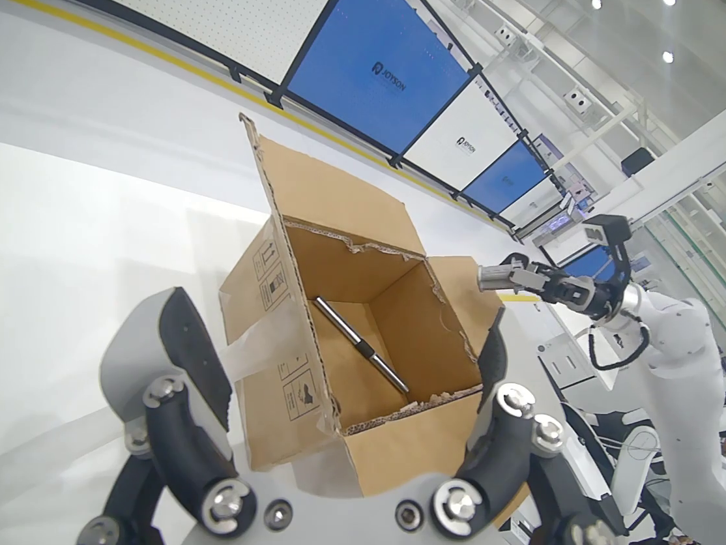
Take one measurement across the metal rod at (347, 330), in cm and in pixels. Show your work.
Real size ≈ 22.5 cm
Endpoints: (315, 298), (407, 391)
Size in pixels = √((407 - 315)² + (391 - 298)²) = 131 px
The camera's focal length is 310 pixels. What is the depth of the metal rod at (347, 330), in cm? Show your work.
Depth = focal length · real size / size in pixels = 310 · 22.5 / 131 = 53.2 cm
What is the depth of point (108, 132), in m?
1.194
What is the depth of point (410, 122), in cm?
285.4
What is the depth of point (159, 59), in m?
1.646
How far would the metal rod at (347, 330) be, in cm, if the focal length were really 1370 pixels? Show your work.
Depth = focal length · real size / size in pixels = 1370 · 22.5 / 131 = 235.3 cm
